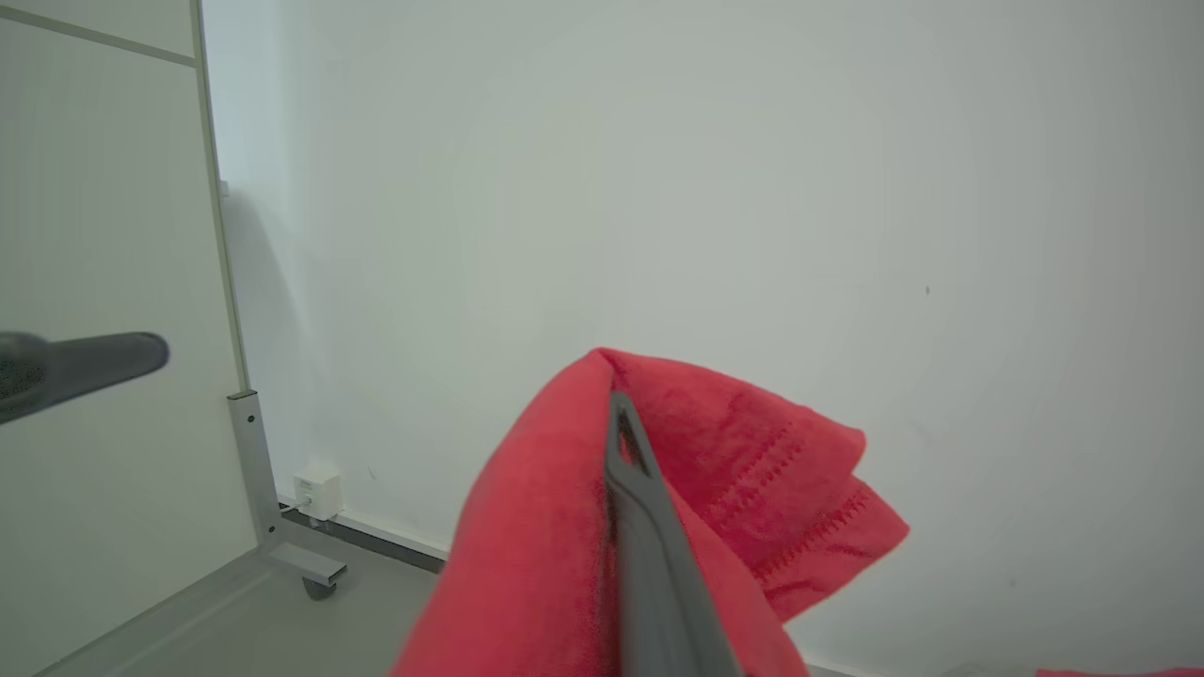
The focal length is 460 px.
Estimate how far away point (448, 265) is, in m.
0.720
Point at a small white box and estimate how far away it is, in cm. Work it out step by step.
Pixel: (315, 482)
Opposite edges: (315, 467), (320, 519)
Size in pixels = sqrt((320 - 315)^2 + (519 - 467)^2) = 52 px
True size: about 10.8 cm
Distance from the camera = focal length * true size / size in pixels = 460 * 10.8 / 52 = 95.5 cm
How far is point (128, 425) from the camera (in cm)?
63.6
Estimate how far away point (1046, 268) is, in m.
0.440
